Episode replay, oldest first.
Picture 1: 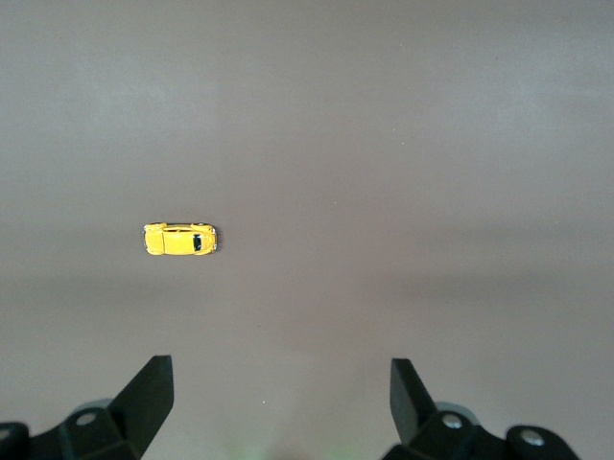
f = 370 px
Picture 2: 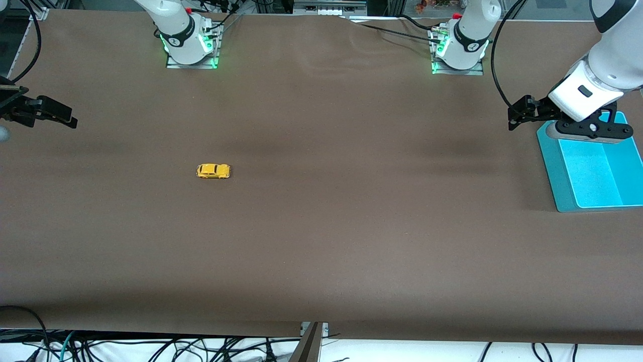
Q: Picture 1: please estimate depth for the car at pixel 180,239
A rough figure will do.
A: 535 mm.
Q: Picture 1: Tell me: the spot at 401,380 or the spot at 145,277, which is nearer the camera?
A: The spot at 401,380.
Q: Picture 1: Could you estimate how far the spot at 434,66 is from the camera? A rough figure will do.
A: 504 mm.
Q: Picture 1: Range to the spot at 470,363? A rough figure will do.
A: 597 mm.
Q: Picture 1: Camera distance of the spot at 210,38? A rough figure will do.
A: 505 mm.
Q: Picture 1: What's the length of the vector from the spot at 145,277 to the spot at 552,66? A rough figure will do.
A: 665 mm.
